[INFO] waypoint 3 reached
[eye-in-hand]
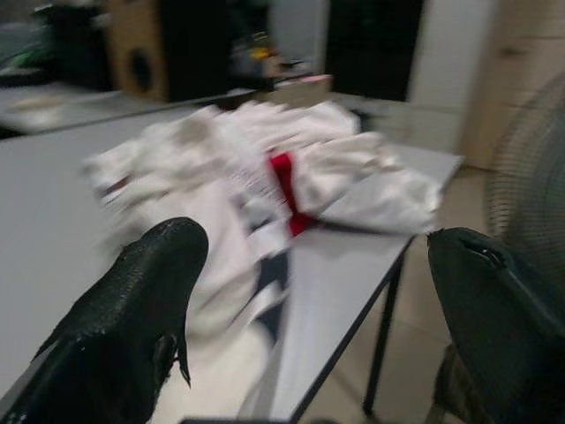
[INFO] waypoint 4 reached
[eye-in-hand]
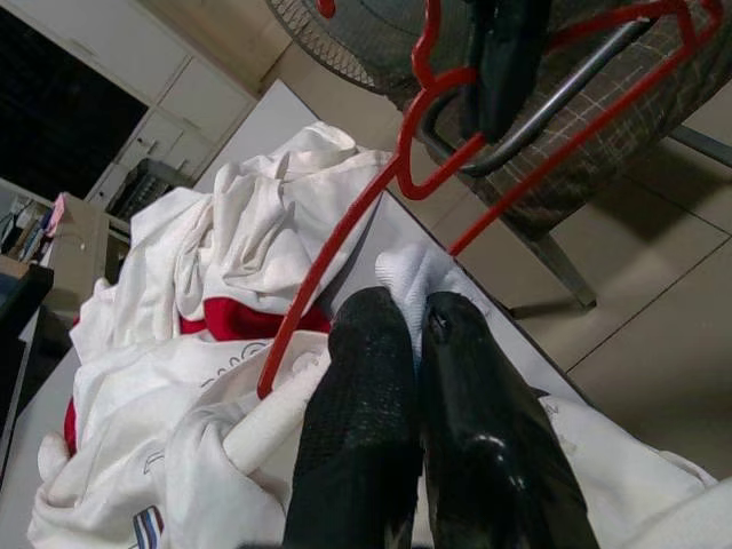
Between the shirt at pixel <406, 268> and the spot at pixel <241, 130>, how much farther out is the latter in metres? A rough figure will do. about 0.53 metres
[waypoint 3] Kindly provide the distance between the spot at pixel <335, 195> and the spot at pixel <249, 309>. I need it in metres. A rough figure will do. about 0.17 metres
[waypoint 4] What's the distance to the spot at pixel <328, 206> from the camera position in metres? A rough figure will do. about 0.34 metres
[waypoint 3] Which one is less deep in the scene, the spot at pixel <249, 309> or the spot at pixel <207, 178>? the spot at pixel <249, 309>
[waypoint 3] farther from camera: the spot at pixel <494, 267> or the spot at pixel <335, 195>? the spot at pixel <335, 195>
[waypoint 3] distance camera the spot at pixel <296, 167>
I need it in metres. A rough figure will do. about 0.38 metres
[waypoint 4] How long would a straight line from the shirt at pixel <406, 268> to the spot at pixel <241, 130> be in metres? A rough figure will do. about 0.59 metres
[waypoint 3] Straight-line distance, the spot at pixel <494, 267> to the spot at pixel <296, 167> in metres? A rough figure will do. about 0.32 metres
